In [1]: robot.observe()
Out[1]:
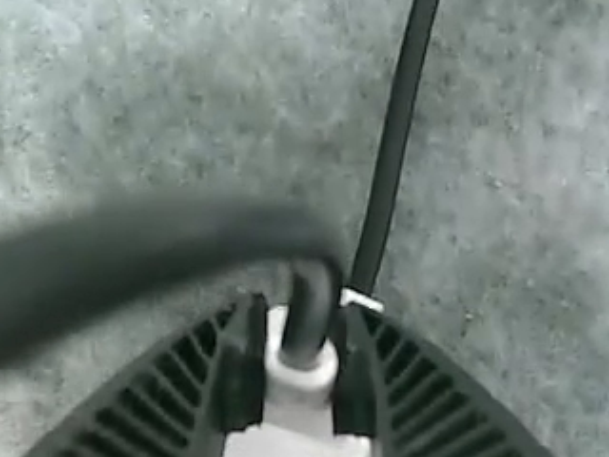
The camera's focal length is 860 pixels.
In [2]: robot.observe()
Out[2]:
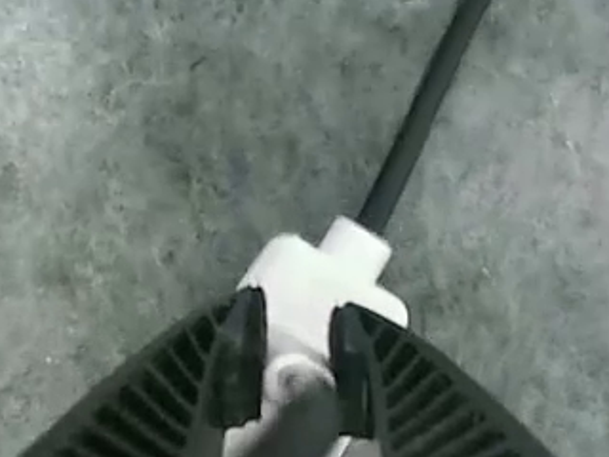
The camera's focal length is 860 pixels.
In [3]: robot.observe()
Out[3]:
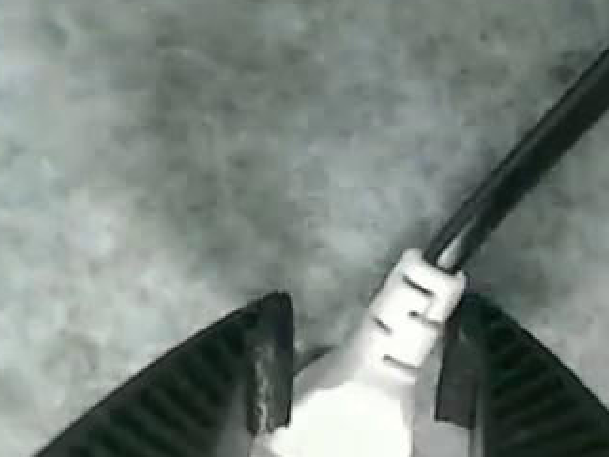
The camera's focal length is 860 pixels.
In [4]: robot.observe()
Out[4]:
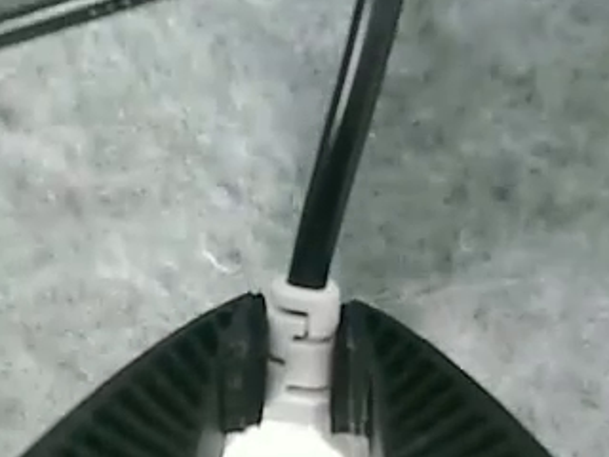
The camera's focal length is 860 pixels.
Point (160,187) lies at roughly 13.1 centimetres from the camera.
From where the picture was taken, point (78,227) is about 13.5 centimetres away.
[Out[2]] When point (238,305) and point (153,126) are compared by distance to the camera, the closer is point (238,305).
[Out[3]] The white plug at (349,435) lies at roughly 11.8 centimetres from the camera.
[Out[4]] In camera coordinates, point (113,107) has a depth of 12.7 centimetres.
